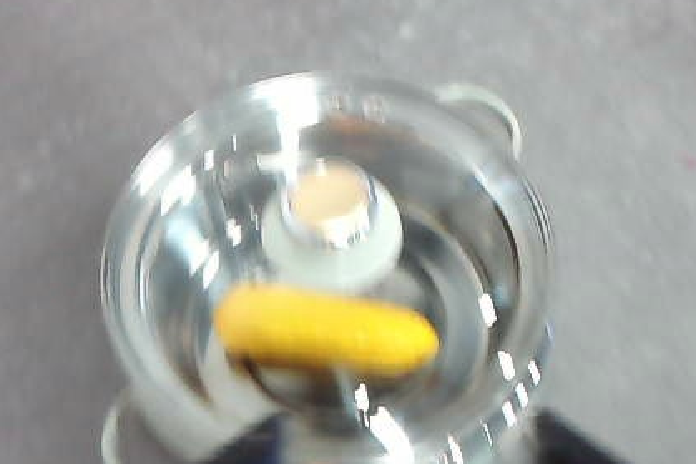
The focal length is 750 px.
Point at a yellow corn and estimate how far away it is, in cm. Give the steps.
Pixel: (329, 328)
Opposite edges: (215, 315), (437, 352)
Apparent size = sqrt((437 - 215)**2 + (352 - 315)**2) = 225 px
Physical size ~ 13.5 cm
Distance from the camera = focal length * physical size / apparent size = 750 * 13.5 / 225 = 45.0 cm
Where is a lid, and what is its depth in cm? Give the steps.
Pixel: (178, 215)
Opposite edges: (99, 285), (549, 311)
Apparent size = sqrt((549 - 99)**2 + (311 - 285)**2) = 451 px
Physical size ~ 23.8 cm
Distance from the camera = focal length * physical size / apparent size = 750 * 23.8 / 451 = 39.6 cm
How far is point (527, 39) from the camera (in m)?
0.670
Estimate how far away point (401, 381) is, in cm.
47.0
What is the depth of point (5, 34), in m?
0.653
